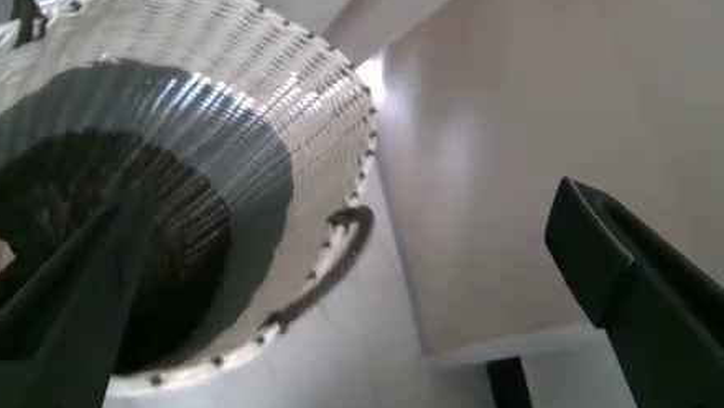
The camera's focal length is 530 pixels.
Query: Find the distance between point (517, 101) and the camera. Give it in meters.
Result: 1.079 m
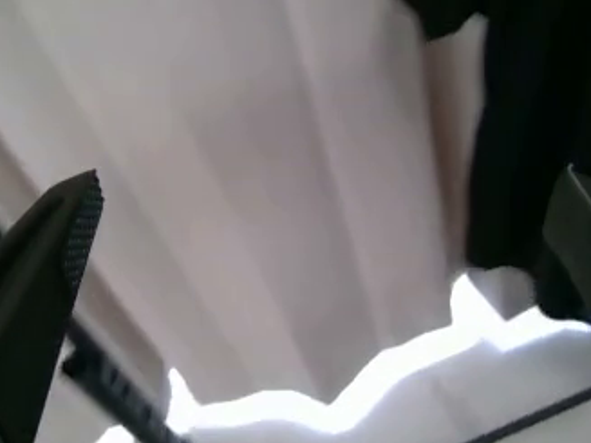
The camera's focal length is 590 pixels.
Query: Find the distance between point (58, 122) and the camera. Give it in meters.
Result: 0.649 m
